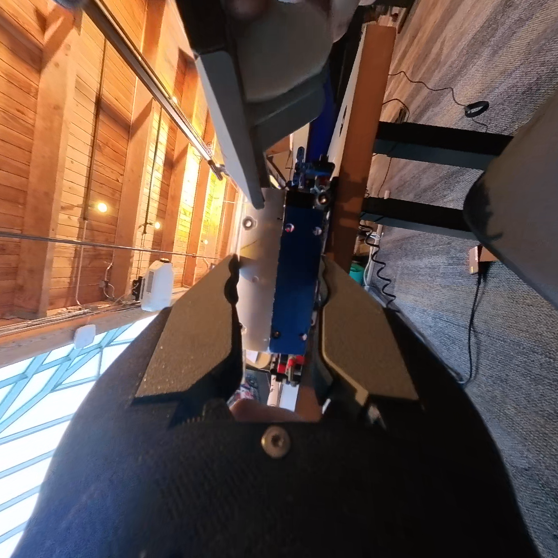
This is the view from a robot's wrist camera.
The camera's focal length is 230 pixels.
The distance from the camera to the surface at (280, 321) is 0.14m.
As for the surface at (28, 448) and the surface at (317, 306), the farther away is the surface at (28, 448).
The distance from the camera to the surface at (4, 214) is 2.21m.
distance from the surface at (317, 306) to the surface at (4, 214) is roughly 3.38m
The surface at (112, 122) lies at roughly 3.20m from the camera.
